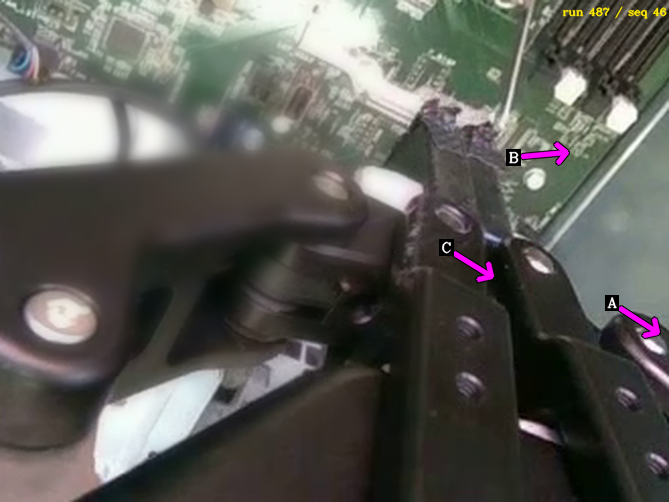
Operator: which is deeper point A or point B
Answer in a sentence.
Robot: Comparing how far point A and point B are from the camera, the farther is point B.
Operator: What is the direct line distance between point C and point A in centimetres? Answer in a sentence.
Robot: Between point C and point A, the distance is 2.7 centimeters.
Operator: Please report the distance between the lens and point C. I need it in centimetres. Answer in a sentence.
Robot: The estimated depth of point C from the camera is 12.9 centimeters.
